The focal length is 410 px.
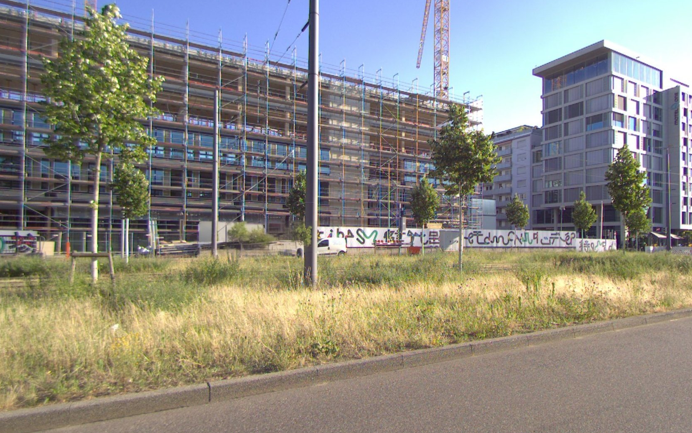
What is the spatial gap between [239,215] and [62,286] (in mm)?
37720

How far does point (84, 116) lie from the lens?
9.59 meters

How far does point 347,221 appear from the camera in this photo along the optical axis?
51.4 meters

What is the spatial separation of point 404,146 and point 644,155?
48176mm

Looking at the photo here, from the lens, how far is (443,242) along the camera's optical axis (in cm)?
3483

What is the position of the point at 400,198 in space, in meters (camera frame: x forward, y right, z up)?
(55.08, 7.40, 2.36)

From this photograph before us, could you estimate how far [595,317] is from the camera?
21.5 feet

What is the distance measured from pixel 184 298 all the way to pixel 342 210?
43150mm

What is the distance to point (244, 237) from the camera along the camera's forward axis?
1522 inches

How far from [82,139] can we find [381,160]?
51.3 metres

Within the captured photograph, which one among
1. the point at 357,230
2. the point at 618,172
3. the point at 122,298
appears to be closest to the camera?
the point at 122,298

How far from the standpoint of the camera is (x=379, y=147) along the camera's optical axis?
53865 mm

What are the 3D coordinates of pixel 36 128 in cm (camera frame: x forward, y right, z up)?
(3656, -2606, 709)

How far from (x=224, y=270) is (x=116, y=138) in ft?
15.9

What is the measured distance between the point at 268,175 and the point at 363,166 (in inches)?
495

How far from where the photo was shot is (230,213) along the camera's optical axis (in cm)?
4487

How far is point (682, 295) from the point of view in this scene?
8701mm

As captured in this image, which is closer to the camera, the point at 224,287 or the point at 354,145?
the point at 224,287

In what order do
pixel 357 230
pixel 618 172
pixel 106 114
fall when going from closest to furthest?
pixel 106 114 < pixel 618 172 < pixel 357 230

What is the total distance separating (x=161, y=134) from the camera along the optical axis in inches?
1657

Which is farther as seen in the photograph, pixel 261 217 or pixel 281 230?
pixel 261 217

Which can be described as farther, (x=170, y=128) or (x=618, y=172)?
(x=170, y=128)

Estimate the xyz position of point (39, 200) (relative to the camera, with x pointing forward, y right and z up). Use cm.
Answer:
(3620, -2572, 129)
